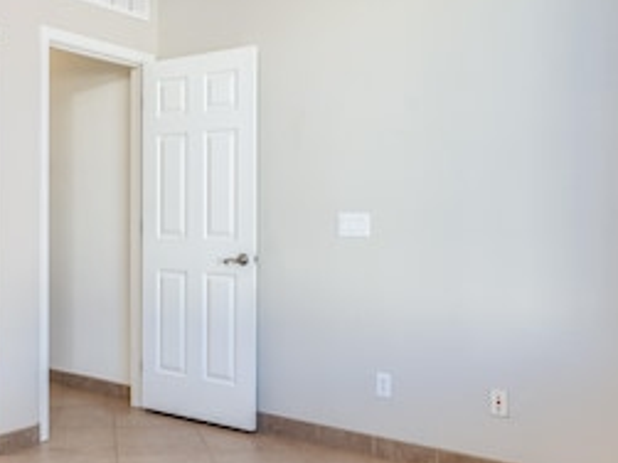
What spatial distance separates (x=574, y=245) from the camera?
3238 millimetres

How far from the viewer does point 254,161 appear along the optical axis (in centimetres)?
389

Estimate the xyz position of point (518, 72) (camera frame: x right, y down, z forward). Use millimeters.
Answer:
(899, -722, 3322)

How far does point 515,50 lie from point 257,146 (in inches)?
54.8

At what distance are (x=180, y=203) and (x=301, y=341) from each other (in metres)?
1.08

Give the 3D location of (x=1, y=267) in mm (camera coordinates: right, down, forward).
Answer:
(-1576, 183, 3211)

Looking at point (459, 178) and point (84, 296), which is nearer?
point (459, 178)

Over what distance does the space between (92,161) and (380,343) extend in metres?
2.28

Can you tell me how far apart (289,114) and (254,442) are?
6.01 feet

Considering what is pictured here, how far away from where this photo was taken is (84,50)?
3734mm

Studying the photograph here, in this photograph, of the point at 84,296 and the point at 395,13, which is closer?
the point at 395,13

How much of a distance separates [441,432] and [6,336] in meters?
2.23

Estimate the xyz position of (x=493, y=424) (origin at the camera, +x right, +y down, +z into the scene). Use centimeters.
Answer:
(81, 90, 342)

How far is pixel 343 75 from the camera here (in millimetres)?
3716

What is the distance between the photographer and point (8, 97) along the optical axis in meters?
3.25

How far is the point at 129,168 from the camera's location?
14.2 ft

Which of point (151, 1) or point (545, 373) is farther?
point (151, 1)

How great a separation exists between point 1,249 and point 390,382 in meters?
2.11

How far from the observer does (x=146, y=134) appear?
13.5 ft

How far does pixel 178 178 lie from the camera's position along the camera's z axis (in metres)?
4.04

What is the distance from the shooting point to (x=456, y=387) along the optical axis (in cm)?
349
